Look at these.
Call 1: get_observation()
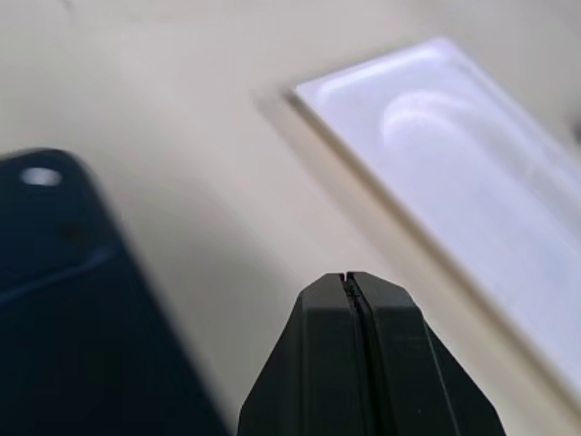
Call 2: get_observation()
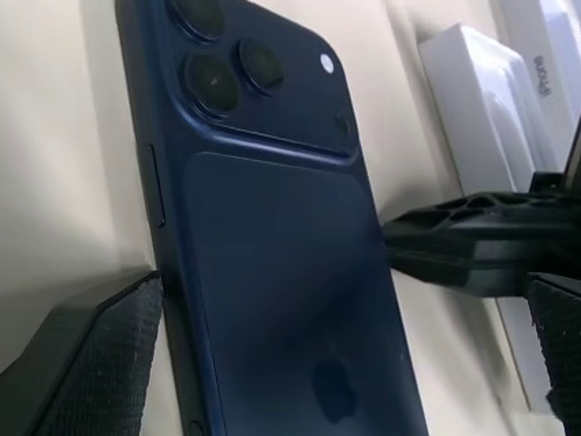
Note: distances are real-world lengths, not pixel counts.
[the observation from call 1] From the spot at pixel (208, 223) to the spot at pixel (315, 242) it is 3.5 cm.
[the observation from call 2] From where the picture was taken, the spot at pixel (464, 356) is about 19.7 cm away.
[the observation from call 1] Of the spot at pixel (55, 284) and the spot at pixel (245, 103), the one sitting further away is the spot at pixel (245, 103).
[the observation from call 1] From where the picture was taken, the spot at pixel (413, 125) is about 21.7 cm away.
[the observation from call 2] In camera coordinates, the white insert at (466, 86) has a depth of 23.6 cm.
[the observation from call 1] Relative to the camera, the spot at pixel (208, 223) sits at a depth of 16.3 cm.
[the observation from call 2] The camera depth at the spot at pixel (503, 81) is 28.3 cm.
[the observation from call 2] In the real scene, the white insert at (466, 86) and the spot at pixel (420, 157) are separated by 4.4 cm, point to point.
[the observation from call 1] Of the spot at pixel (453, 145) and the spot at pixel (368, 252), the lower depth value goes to the spot at pixel (368, 252).
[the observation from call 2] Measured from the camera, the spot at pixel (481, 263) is 15.9 cm away.
